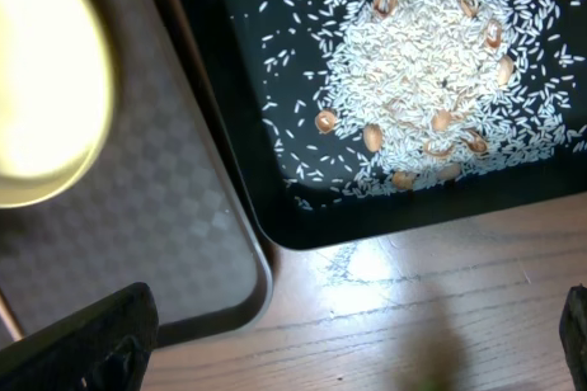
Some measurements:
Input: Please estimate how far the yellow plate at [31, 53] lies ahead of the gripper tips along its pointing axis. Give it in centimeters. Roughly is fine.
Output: Estimated 20 centimeters.
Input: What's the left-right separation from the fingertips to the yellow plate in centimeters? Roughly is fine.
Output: Should be 21 centimeters to the left.
